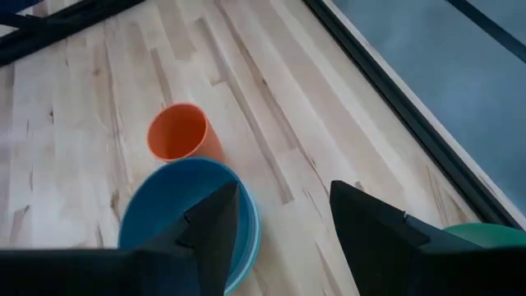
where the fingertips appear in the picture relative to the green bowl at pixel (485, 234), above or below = above
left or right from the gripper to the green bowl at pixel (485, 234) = right
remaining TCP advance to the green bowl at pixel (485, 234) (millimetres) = 121
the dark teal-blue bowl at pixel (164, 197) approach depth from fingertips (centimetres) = 18.0
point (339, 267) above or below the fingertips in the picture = below
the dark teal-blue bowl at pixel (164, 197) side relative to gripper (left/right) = left
